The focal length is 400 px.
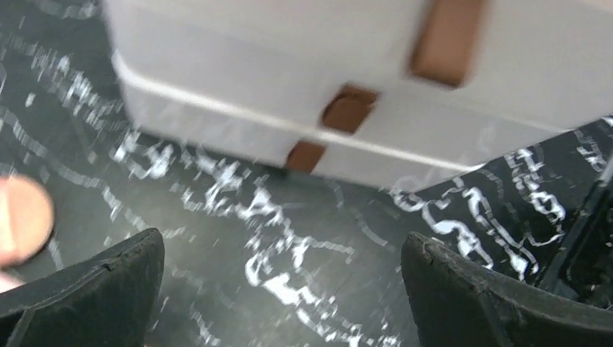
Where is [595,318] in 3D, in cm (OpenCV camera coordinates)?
(5.1, 2.6, 7.1)

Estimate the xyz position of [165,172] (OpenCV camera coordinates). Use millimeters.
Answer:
(-108, -1, 299)

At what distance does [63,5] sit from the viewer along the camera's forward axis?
1.007ft

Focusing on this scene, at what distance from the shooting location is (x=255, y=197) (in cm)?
31.7

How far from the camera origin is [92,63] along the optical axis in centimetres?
30.2

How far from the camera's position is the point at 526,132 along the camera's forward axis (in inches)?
9.05

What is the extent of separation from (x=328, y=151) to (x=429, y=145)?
0.227 ft

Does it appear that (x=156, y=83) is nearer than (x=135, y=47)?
No

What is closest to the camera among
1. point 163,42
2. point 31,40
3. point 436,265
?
point 436,265

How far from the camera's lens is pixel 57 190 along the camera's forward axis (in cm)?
27.1

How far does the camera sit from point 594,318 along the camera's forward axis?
0.07 m

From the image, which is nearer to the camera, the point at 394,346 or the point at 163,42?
the point at 163,42

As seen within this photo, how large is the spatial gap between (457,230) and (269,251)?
0.592 feet

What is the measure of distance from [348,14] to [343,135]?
0.356 ft

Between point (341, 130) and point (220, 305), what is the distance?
157 mm

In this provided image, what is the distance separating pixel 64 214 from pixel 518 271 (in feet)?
1.29

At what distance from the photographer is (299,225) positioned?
12.73 inches

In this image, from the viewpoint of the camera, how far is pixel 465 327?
97 mm

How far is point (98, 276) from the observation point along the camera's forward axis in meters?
0.09

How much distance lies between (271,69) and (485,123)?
4.79 inches

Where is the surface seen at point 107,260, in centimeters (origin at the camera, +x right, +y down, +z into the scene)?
(-5.5, 2.4, 10.6)

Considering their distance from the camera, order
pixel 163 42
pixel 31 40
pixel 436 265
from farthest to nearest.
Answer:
pixel 31 40 > pixel 163 42 > pixel 436 265

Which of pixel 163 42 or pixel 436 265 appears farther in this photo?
pixel 163 42
